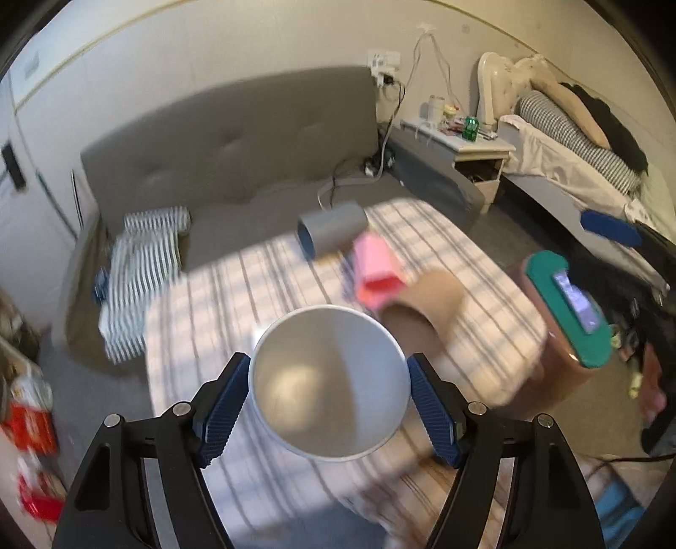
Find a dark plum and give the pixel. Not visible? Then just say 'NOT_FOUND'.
NOT_FOUND

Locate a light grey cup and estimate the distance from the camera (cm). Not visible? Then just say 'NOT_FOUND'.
(330, 382), 13.0cm

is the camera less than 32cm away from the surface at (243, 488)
Yes

